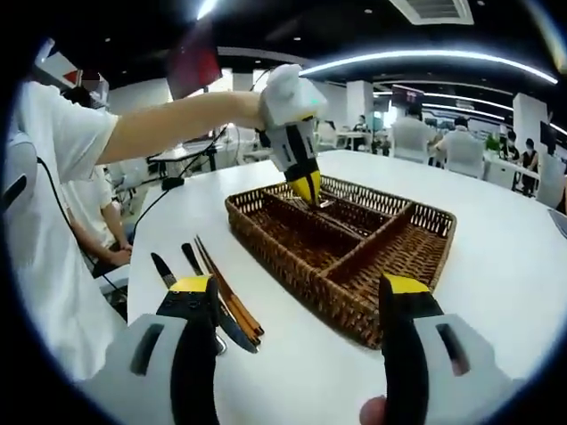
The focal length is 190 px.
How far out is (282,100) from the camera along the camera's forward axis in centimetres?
20.1

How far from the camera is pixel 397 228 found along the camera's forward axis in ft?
0.850

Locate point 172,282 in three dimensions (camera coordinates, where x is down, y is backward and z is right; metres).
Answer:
(0.099, -0.215, -0.153)

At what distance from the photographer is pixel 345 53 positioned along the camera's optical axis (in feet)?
9.613

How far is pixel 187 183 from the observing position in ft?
2.213

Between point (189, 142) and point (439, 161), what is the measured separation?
242.3 centimetres

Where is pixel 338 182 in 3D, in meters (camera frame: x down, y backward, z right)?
(-0.069, -0.421, 0.126)

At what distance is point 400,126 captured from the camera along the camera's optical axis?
1700mm

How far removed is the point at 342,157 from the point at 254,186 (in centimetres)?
61.6

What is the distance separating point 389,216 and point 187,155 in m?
0.768

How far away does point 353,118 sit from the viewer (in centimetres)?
494.8

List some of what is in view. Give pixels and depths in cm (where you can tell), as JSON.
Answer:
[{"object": "table", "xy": [498, 257]}, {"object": "knives", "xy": [162, 267], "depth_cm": 24.0}, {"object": "tray", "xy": [293, 257], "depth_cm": 18.9}]

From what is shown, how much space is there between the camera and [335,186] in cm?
42.8

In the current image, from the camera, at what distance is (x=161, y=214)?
1.373 ft

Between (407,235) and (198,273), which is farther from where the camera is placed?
(407,235)

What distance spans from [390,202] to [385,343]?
1.027 feet

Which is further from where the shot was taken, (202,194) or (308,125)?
(202,194)

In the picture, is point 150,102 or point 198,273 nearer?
point 198,273
